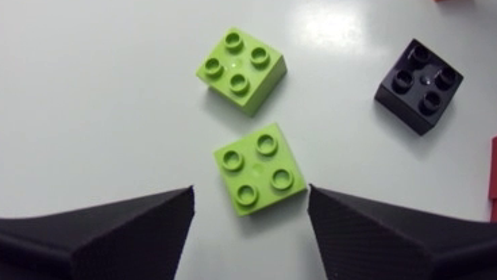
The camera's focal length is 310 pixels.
### If I'm facing the camera, should I look to my right or left of the lime brick at pixel x=261, y=168 to find the black square brick at pixel x=422, y=84?
Left.

### If this photo were mirrored horizontally, would the lime brick at pixel x=261, y=168 appear to the left or right of the black square brick at pixel x=422, y=84?
Right.

